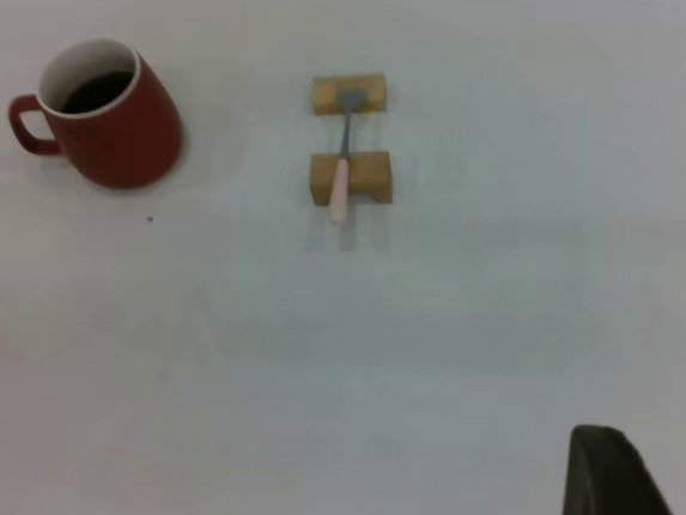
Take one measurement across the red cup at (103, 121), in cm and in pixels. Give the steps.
Actual span ~ 9.4 cm
Opposite edges: (68, 157), (153, 73)
Span in pixels = sqrt((153 - 68)**2 + (157 - 73)**2) = 120 px
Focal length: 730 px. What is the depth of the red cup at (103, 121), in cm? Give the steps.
Depth = focal length * actual span / span in pixels = 730 * 9.4 / 120 = 57.2 cm
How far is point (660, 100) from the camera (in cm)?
61.6
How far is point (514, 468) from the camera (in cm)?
47.5
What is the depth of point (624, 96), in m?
0.621
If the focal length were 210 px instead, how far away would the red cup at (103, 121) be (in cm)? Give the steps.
Depth = focal length * actual span / span in pixels = 210 * 9.4 / 120 = 16.4 cm
